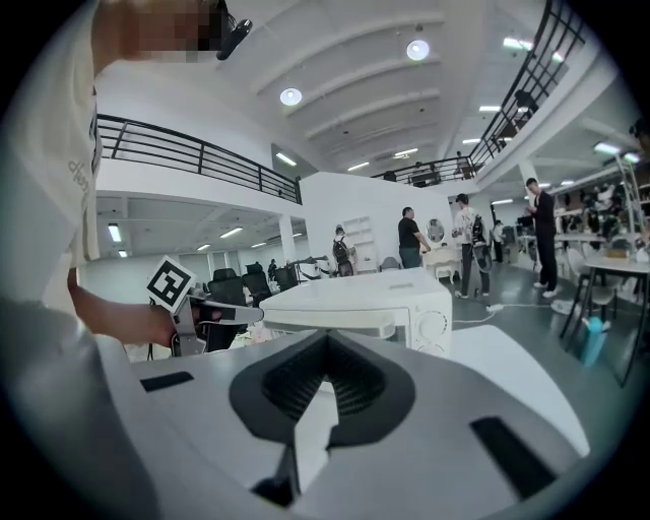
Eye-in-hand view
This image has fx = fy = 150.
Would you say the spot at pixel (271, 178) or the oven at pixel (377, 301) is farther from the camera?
spot at pixel (271, 178)

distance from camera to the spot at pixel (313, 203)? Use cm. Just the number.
449.4

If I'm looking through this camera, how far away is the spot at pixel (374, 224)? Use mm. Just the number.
3753

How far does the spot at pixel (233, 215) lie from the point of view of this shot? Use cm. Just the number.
372.5

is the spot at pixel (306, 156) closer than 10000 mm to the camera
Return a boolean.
true

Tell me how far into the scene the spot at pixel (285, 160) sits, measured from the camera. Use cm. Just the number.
584.2

